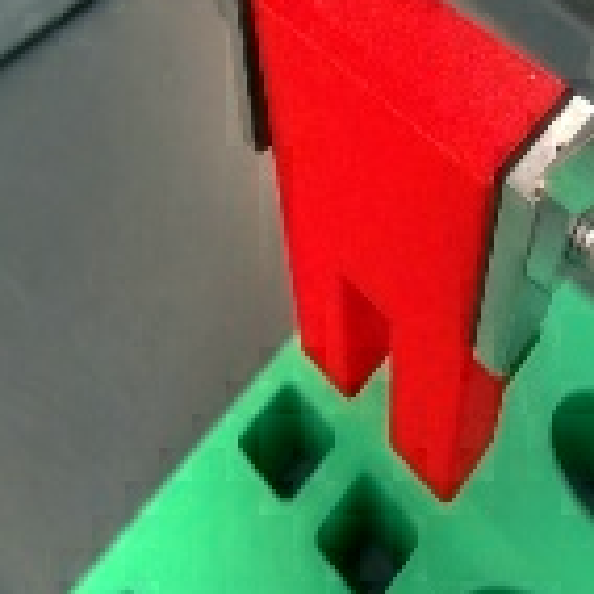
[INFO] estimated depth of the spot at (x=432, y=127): 11.7 centimeters
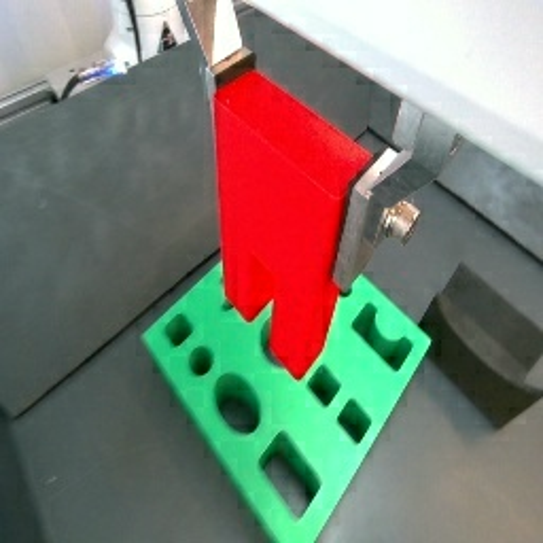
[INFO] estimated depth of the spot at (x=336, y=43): 7.9 centimeters
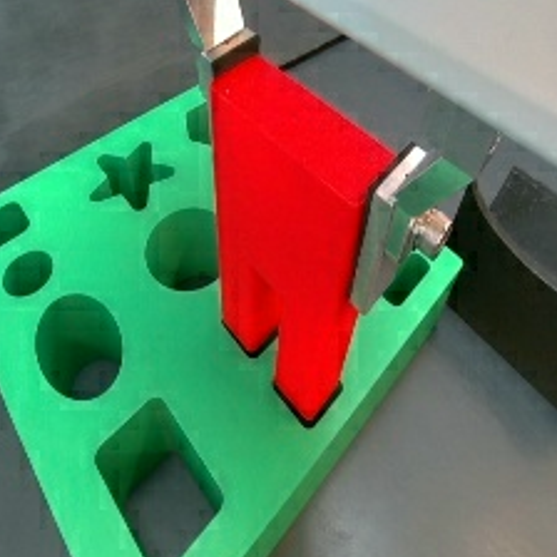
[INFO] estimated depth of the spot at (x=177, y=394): 18.7 centimeters
